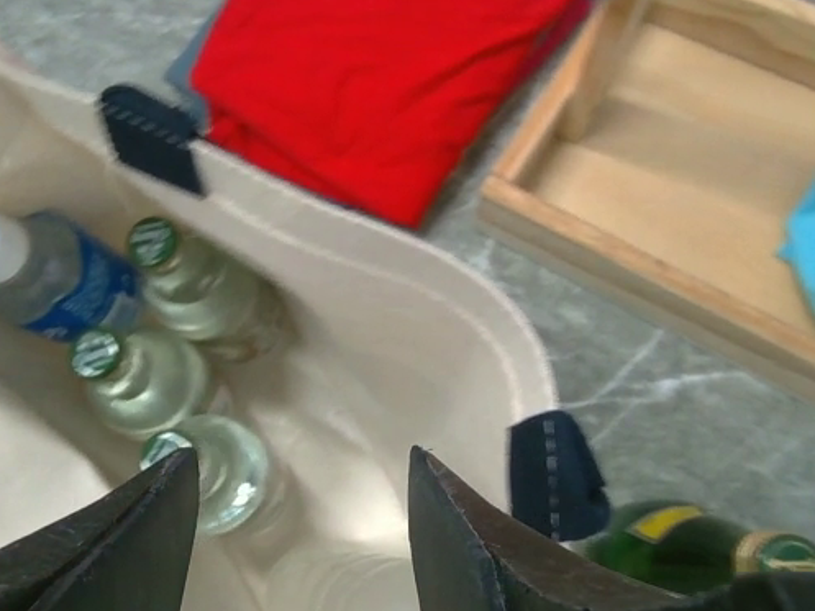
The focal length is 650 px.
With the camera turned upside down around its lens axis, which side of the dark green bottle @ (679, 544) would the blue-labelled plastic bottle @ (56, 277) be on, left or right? right
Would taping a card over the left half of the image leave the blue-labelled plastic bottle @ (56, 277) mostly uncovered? no
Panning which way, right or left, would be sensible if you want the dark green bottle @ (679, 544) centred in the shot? right
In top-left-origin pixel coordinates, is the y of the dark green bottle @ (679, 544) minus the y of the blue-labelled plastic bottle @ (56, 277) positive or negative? positive
